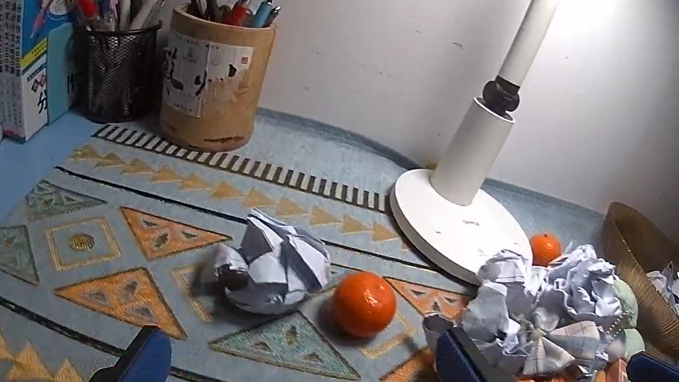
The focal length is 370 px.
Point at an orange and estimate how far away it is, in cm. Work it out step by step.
Pixel: (362, 304)
Edges: (349, 332), (378, 276)
Apparent span = sqrt((378 - 349)^2 + (332 - 276)^2) = 63 px
Actual span: about 3.7 cm
Depth = focal length * actual span / apparent span = 370 * 3.7 / 63 = 21.7 cm
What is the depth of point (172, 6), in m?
0.33
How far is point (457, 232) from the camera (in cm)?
30.8
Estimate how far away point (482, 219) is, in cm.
33.9
